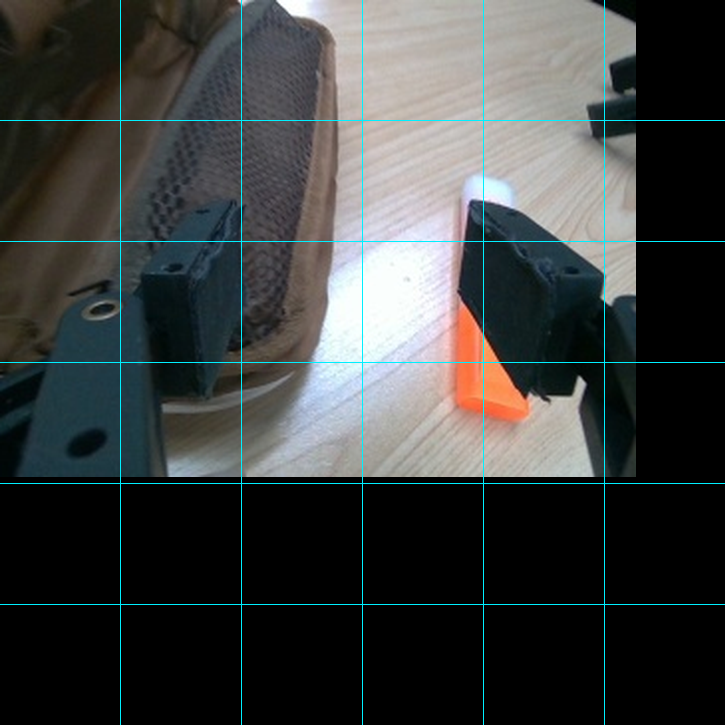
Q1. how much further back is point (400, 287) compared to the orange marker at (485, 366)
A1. approx. 0.030 m

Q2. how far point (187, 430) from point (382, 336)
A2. approx. 0.078 m

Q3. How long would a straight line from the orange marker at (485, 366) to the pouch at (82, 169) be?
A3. approx. 0.189 m

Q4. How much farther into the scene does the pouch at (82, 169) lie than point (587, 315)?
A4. approx. 0.120 m

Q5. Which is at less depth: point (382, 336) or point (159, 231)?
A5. point (159, 231)

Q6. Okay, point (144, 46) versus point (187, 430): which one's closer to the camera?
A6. point (187, 430)

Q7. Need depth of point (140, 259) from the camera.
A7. approx. 0.102 m

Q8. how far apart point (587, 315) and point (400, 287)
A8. approx. 0.113 m

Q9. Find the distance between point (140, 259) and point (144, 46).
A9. approx. 0.188 m

